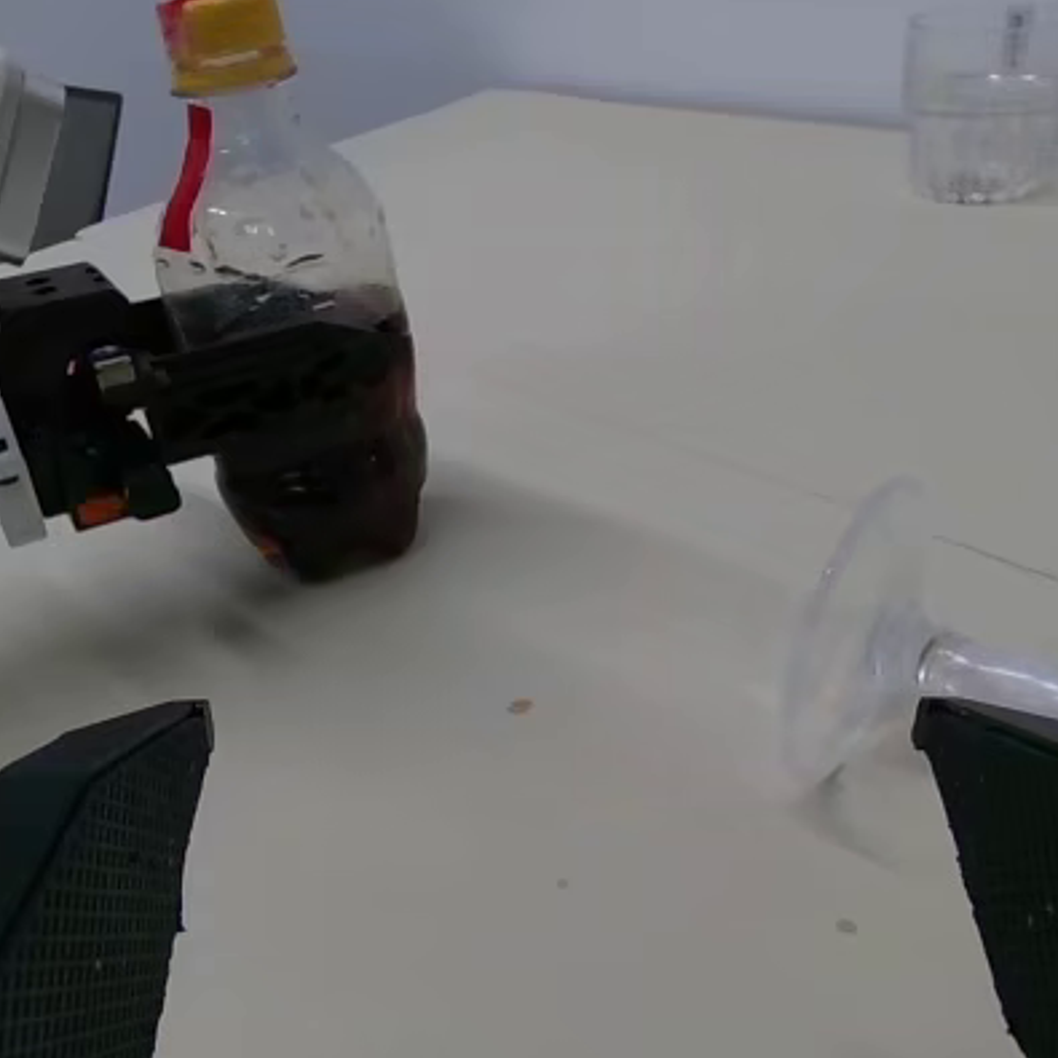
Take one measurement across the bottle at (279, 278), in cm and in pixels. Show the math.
True span ≈ 6.1 cm
Opposite edges: (167, 305), (389, 253)
Span in pixels = sqrt((389 - 167)^2 + (305 - 253)^2) = 228 px
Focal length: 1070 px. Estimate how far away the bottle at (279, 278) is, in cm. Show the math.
Distance from the camera = focal length * true span / span in pixels = 1070 * 6.1 / 228 = 28.6 cm
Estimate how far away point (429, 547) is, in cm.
32.8
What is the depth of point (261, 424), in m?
0.286
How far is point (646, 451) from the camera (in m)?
0.360
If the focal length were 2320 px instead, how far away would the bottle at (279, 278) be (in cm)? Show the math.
Distance from the camera = focal length * true span / span in pixels = 2320 * 6.1 / 228 = 62.1 cm
